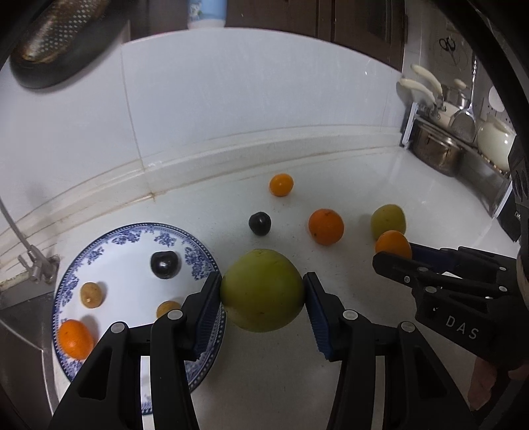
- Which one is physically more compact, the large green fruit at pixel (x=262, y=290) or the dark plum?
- The dark plum
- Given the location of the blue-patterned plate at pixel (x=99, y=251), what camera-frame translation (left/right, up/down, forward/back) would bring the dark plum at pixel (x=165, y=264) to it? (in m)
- 0.113 meters to the left; 0.004 meters up; 0.019 meters forward
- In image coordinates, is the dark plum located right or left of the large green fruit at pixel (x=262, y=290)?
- Left
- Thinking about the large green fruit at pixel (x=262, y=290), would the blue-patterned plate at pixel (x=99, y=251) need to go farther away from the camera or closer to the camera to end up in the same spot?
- Closer
